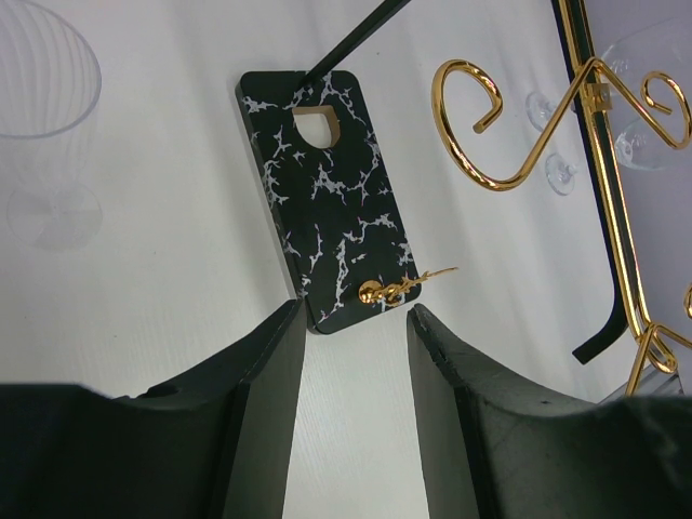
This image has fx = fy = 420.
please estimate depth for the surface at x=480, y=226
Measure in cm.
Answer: About 55.8 cm
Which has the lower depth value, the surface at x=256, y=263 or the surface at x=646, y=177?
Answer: The surface at x=256, y=263
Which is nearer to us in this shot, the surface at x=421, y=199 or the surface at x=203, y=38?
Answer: The surface at x=203, y=38
